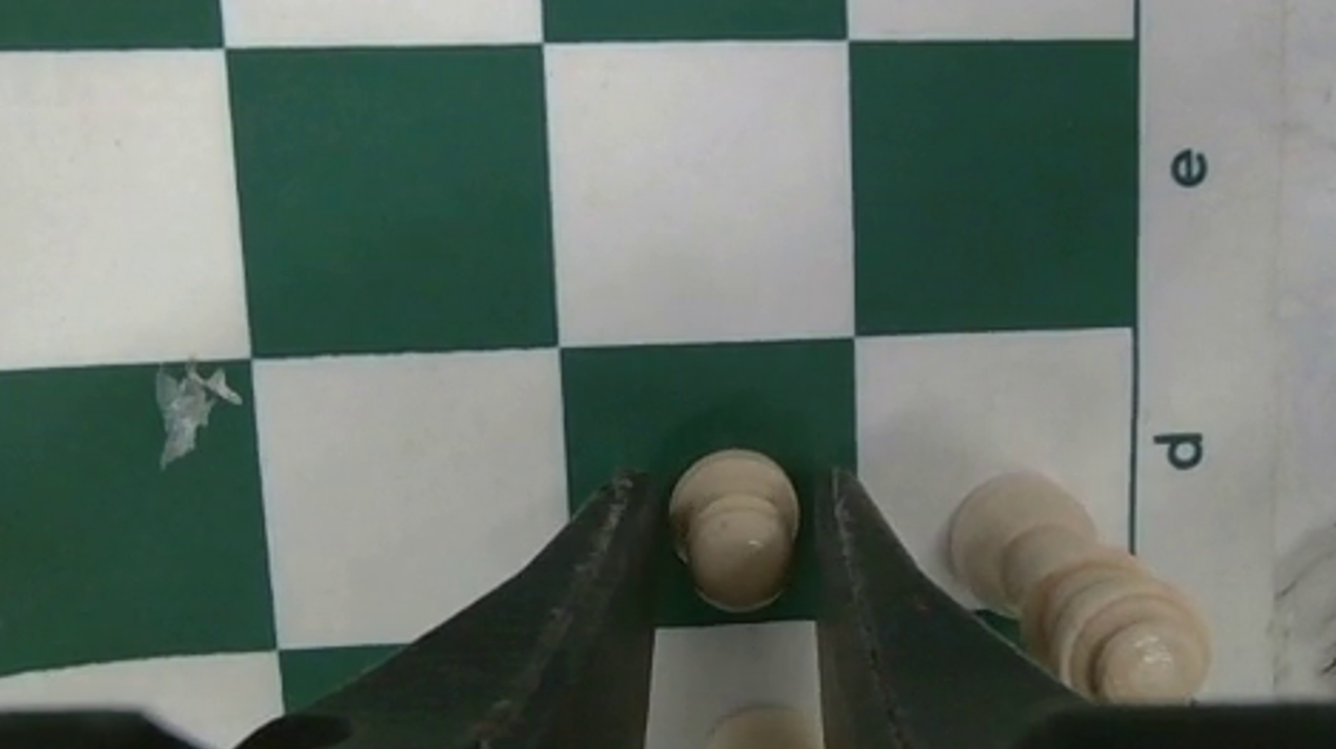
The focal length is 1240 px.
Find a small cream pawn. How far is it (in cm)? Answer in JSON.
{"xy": [736, 505], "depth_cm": 14.4}
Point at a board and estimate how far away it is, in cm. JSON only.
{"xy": [360, 86], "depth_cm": 14.6}
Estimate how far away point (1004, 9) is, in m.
0.154
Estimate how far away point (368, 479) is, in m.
0.152
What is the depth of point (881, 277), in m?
0.157
